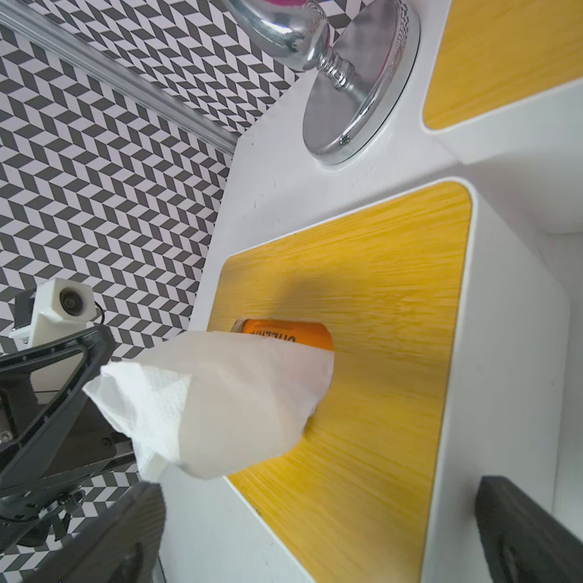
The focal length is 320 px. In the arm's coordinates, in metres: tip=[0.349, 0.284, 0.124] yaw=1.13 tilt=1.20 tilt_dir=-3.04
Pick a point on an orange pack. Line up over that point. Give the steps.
Orange pack: at (308, 333)
Spot straight below the gripper: (347, 488)
Error right in the image ≈ -0.019 m
Error up in the image ≈ 0.057 m
Image right, in the arm's axes = (cos(yaw), sin(yaw)) = (cos(1.13), sin(1.13)) = (0.427, 0.904)
Image up, in the arm's axes = (-sin(yaw), cos(yaw)) = (-0.904, 0.427)
Move = error right × image right + error up × image up = -0.019 × (0.427, 0.904) + 0.057 × (-0.904, 0.427) = (-0.060, 0.007) m
New position = tip + move = (0.349, 0.284) + (-0.060, 0.007) = (0.289, 0.291) m
Distance to move = √((-0.060)² + 0.007²) = 0.060 m
Lined up before moving (within 0.02 m)? 0.060 ≥ 0.02, so no
